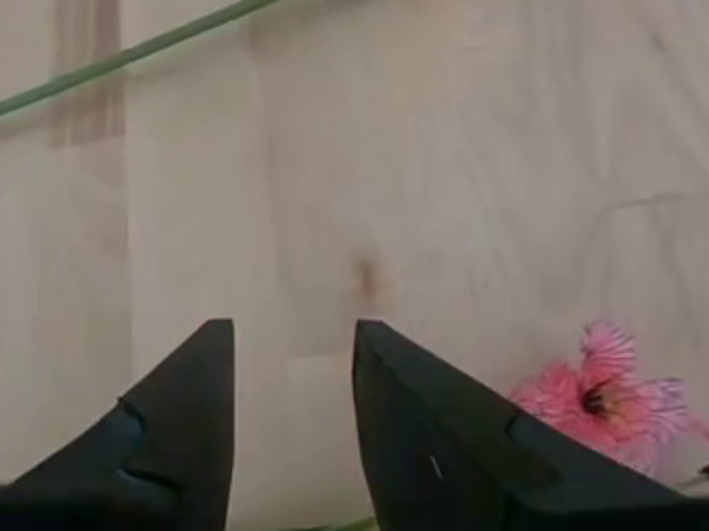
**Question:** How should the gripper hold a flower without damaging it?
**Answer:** Gently, by the stem

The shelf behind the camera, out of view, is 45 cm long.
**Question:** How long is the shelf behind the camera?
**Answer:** The shelf is 45 cm long.

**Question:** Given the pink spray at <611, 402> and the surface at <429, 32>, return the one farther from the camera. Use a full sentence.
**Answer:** Comparing the surface at <429, 32> and the pink spray at <611, 402>, the more distant object is the surface at <429, 32>.

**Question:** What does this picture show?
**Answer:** A dark two-fingered gripper is above a pale wooden surface with a pink flower at the lower right and a green stem at the upper left.

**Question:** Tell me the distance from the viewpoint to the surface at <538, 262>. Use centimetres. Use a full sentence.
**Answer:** The picture puts the surface at <538, 262> at a depth of 20.4 centimeters.

